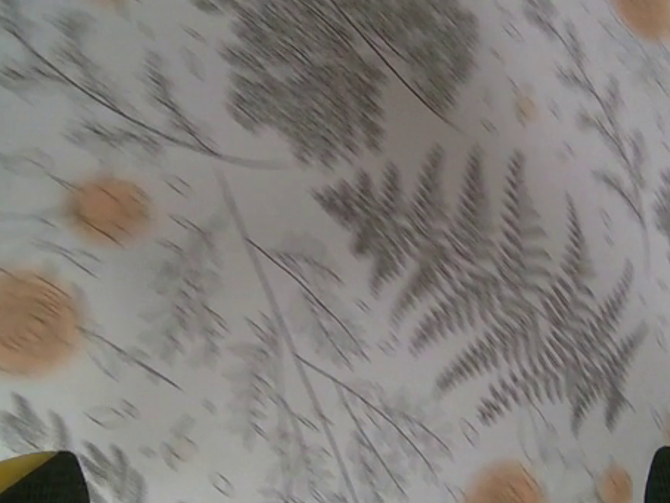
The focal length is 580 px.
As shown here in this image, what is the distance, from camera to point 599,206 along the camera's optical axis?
242 millimetres

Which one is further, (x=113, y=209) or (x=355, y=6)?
(x=355, y=6)

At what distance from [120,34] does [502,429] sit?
0.614 ft

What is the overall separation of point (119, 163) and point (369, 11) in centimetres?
10.4

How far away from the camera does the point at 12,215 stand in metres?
0.161

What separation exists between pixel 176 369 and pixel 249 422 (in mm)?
28

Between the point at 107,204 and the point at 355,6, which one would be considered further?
the point at 355,6

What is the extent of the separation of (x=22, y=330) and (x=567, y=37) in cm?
23.3

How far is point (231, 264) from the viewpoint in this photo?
0.182 meters

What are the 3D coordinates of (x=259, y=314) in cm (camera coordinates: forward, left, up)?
(18.3, 2.4, -2.0)

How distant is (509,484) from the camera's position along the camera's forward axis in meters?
0.212

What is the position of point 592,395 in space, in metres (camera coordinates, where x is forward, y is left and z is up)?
(0.231, -0.106, -0.059)

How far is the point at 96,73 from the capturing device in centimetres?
17.2

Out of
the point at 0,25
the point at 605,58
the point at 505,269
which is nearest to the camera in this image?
the point at 0,25

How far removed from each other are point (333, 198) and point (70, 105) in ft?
0.277

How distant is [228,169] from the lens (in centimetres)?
18.4

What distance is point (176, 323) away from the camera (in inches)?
6.85

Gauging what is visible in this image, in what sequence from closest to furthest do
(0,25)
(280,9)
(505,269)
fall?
(0,25)
(280,9)
(505,269)

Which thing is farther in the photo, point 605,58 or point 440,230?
point 605,58

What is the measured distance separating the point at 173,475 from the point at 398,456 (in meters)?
0.075

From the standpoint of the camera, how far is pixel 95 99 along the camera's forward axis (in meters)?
0.172

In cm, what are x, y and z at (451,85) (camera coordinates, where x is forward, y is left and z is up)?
(21.9, -4.5, 6.3)

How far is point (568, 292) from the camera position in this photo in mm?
231
